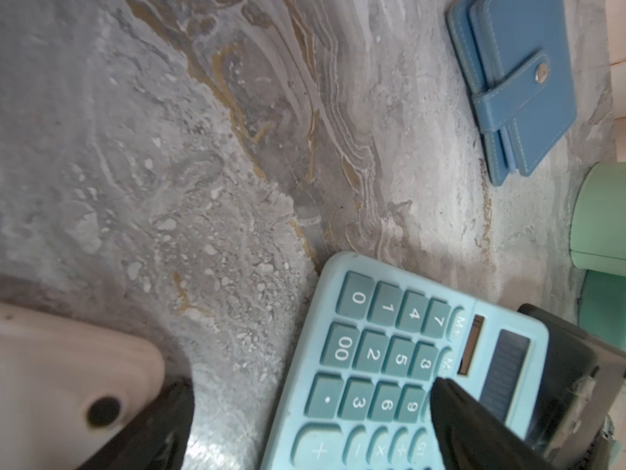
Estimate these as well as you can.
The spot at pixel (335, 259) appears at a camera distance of 112 mm.
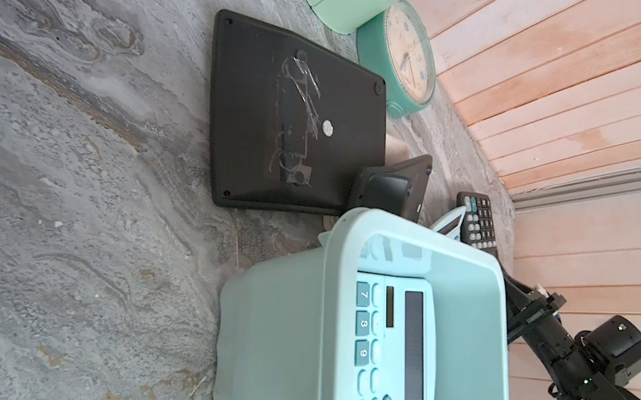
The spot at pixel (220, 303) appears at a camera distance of 259 mm.
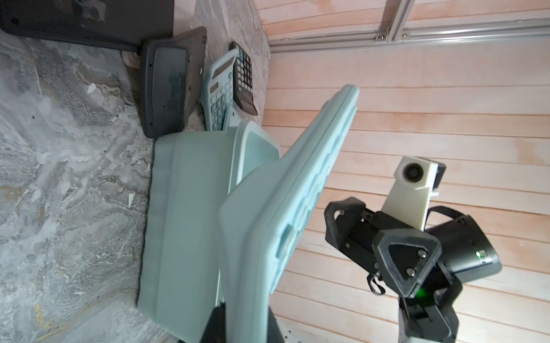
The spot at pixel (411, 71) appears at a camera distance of 791 mm.
